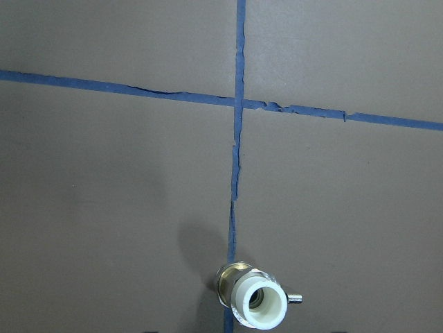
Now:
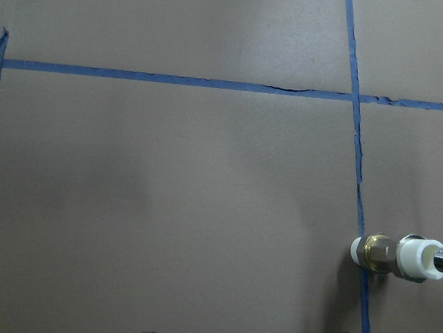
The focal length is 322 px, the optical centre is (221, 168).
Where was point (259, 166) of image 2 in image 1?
[114, 180]
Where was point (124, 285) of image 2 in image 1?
out of view
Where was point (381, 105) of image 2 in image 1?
[269, 112]
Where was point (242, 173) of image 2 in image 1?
[91, 187]
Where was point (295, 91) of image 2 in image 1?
[165, 93]
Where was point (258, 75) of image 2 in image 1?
[122, 74]
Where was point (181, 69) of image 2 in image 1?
[25, 64]
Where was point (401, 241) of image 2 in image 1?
[241, 278]
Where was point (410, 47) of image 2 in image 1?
[309, 46]
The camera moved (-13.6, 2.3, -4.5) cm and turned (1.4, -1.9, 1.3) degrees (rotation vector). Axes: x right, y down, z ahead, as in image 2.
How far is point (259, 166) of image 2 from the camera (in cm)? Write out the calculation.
Same point in image 1: (114, 180)
Lens distortion: small
Corrected for the turn = (114, 180) rotated by (-1.4, 1.9, -1.3) degrees = (126, 190)
Parallax in x = 126 − 259 = -133 px
Pixels from centre = 126 − 221 = -95 px
Depth = (focal length × move right − pixels from centre × move ahead) ÷ parallax = (322 × (-13.6) − (-95) × (-4.5)) ÷ (-133) = (-4379.2 − 427.5) ÷ (-133) = -4806.7 ÷ (-133) = 36.1 cm
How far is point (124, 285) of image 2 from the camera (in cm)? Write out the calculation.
Same point in image 1: out of view, so can't triangulate
Depth by eye ≈ 31.5 cm
